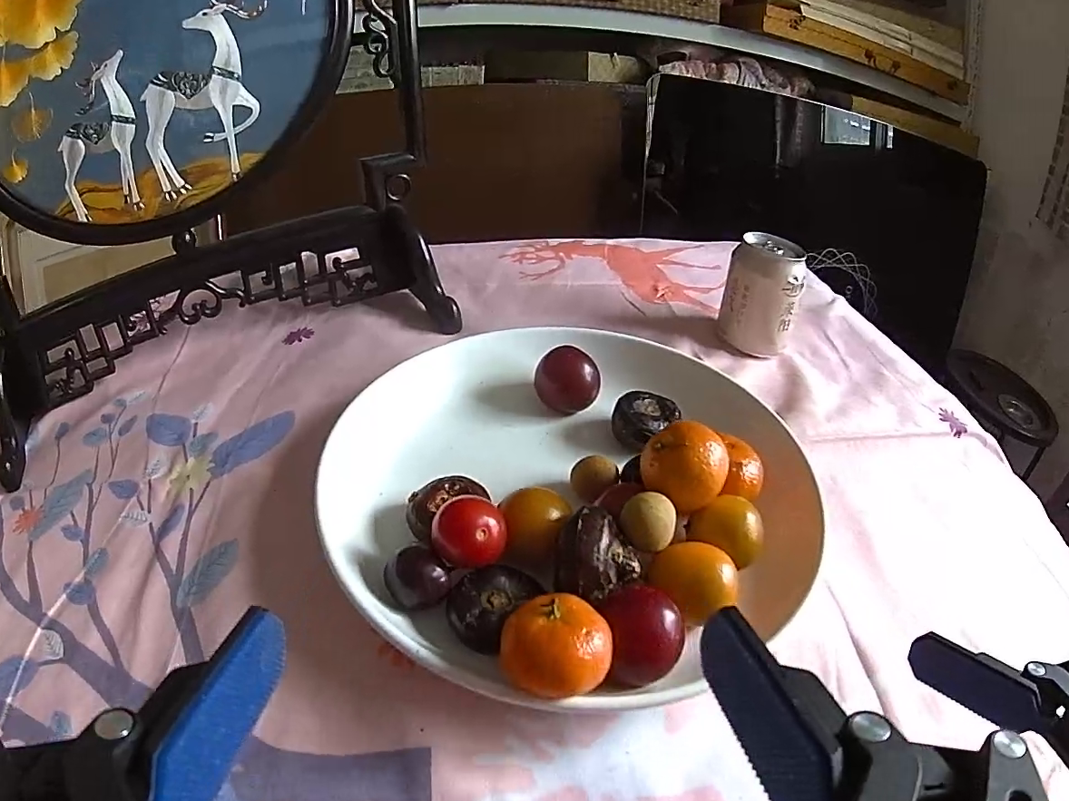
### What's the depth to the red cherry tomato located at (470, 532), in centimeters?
22.5 cm.

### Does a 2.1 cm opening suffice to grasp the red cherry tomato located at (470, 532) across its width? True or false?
False.

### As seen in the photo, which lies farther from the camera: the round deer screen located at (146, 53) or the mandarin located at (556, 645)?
The round deer screen.

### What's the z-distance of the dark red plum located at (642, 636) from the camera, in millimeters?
189 mm.

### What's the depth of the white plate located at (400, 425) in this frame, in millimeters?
313 mm.

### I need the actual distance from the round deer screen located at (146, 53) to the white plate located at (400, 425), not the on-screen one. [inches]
12.7 in.

